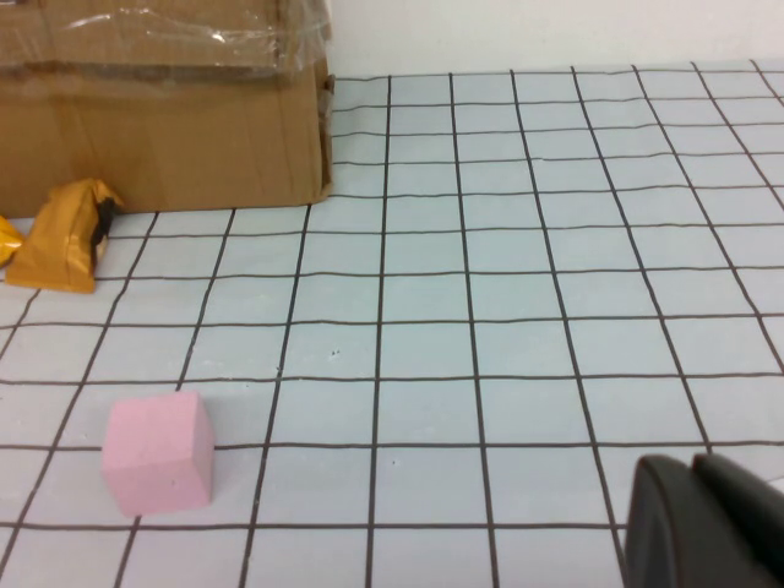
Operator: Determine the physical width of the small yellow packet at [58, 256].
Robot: That'd be about 4.4cm.
